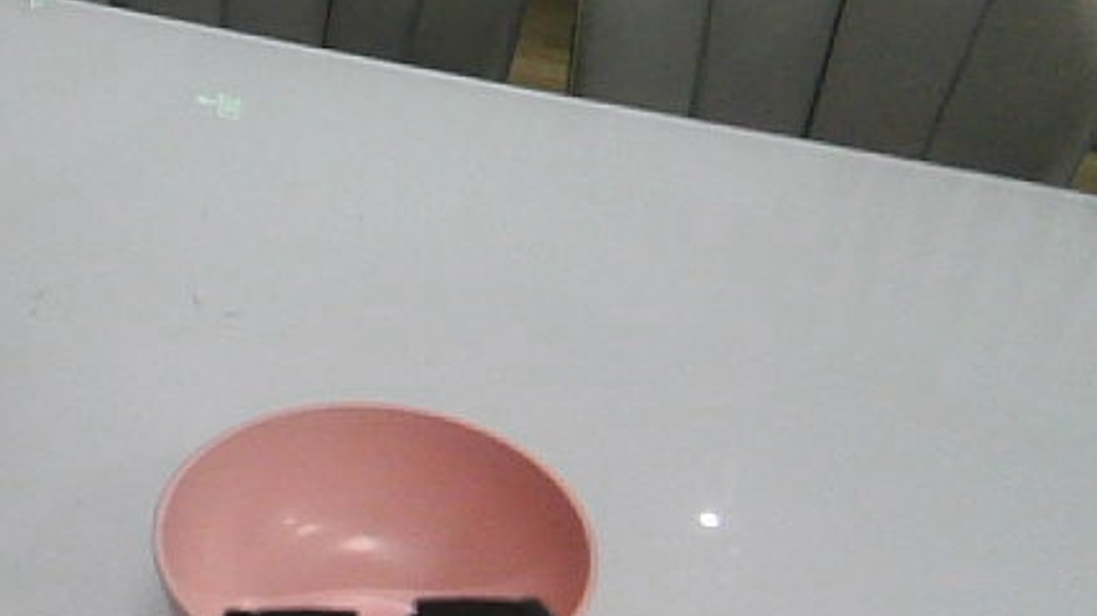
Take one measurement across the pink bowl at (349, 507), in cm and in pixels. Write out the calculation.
Actual span ~ 13.7 cm
Opposite edges: (161, 505), (591, 582)
Span in the image = sqrt((591 - 161)**2 + (582 - 505)**2) = 437 px
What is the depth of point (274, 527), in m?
0.444
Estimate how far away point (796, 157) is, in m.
0.834
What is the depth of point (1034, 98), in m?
1.118
